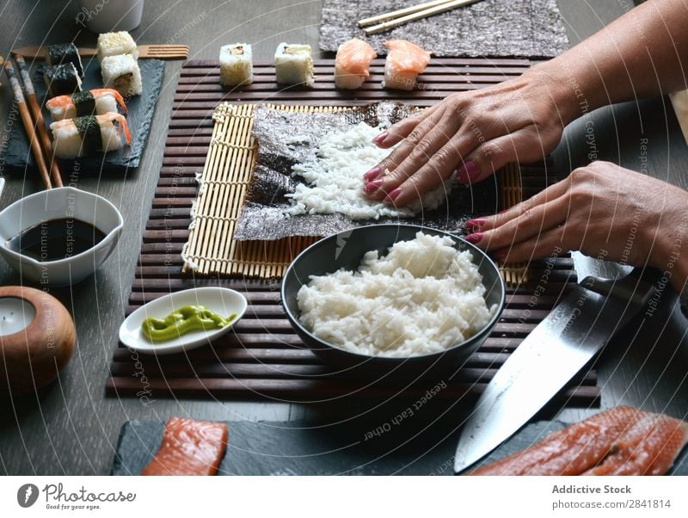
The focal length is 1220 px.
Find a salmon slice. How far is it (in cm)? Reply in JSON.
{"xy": [568, 446], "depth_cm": 84.4}
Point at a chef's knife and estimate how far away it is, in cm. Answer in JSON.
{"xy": [552, 354], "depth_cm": 90.0}
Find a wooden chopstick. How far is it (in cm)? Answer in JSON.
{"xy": [39, 120], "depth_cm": 111.7}
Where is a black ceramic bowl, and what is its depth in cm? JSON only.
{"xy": [351, 261], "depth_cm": 94.5}
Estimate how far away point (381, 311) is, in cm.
88.3
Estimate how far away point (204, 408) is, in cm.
89.5
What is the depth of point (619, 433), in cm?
85.0
